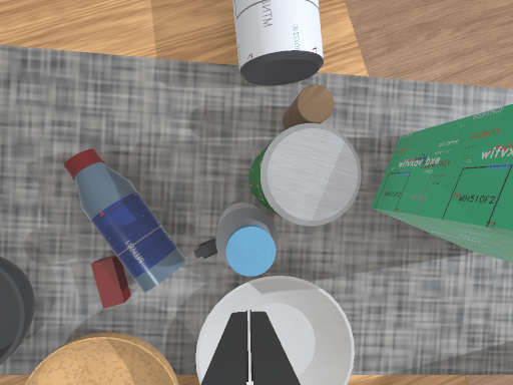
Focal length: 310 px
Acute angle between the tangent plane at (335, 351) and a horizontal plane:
36°
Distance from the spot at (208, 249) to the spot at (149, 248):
60 mm
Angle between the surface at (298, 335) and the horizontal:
0°
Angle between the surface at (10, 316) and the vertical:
90°
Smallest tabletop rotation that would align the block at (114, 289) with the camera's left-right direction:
75°
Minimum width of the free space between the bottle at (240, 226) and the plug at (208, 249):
6 mm
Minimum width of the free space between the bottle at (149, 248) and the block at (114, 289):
8 mm
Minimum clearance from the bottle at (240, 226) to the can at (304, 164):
5 mm
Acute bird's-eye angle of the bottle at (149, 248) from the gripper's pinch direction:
56°
